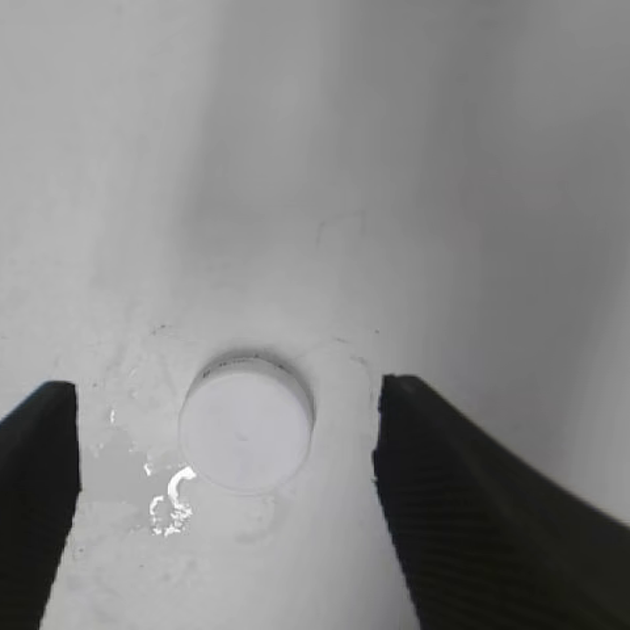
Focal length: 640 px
The lateral move that lines the hand up with the cap is 0.5 centimetres to the right.
